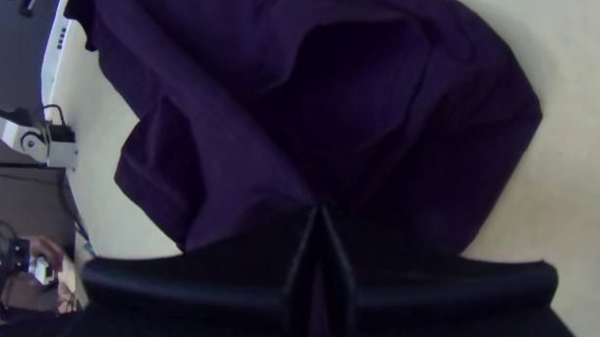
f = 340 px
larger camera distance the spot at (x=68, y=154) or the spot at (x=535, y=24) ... spot at (x=68, y=154)
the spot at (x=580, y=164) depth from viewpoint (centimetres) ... 12.4
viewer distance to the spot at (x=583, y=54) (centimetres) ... 11.7
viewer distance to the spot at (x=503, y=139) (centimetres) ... 13.9
